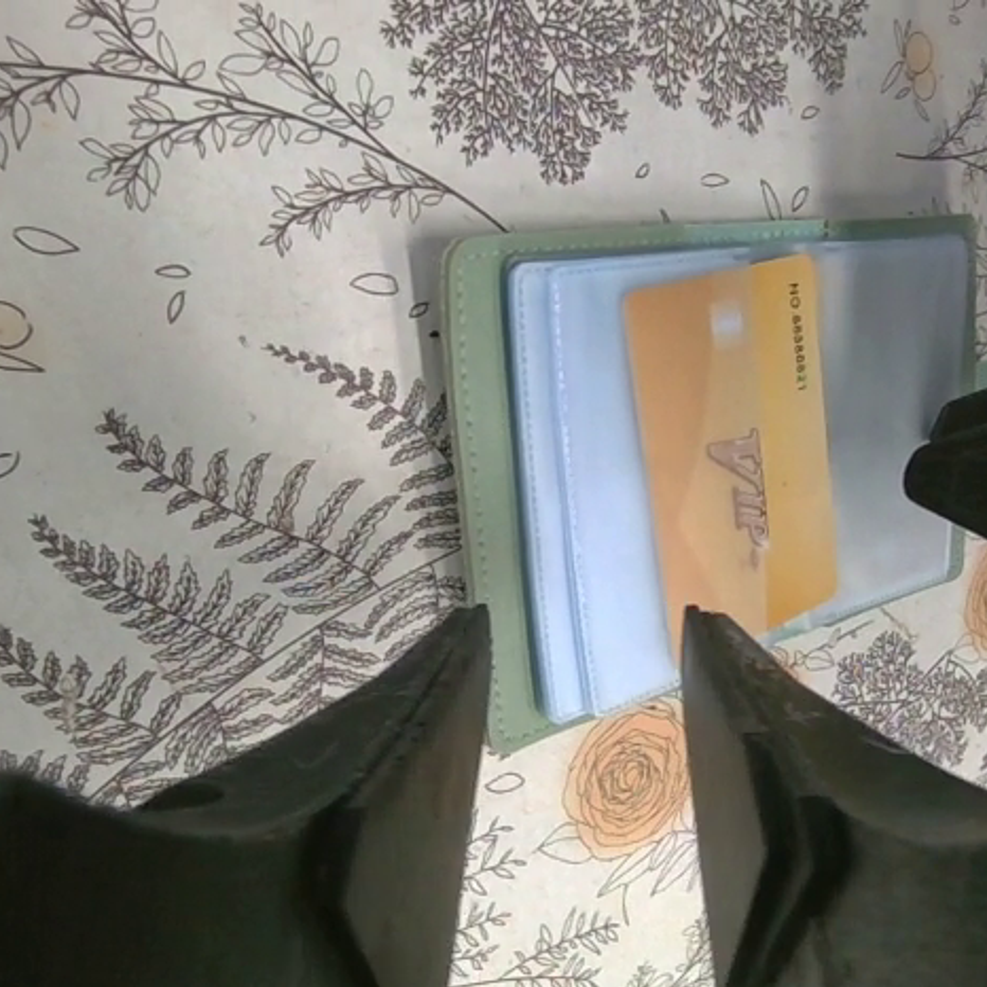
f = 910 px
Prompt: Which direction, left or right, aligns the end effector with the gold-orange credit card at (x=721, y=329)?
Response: right

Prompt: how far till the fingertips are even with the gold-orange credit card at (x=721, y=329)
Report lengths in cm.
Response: 7.4 cm

